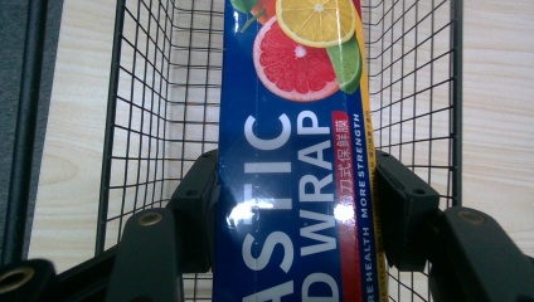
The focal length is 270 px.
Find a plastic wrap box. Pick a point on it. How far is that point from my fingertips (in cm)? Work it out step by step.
Where the fingertips would meet: at (290, 169), depth ≈ 11.4 cm
Plastic wrap box: at (296, 175), depth ≈ 8.2 cm
Ahead = object depth - fingertip depth = 8.2 - 11.4 = -3.2 cm
Right of the fingertips ≈ -0.1 cm
Down from the fingertips ≈ 0.0 cm
Straight-line distance = sqrt(ahead^2 + right^2 + down^2) = sqrt((-3.2)^2 + (-0.1)^2 + 0.0^2) = 3.2 cm
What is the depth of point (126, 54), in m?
0.187
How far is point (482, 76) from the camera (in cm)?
20.8
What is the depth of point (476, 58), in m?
0.208
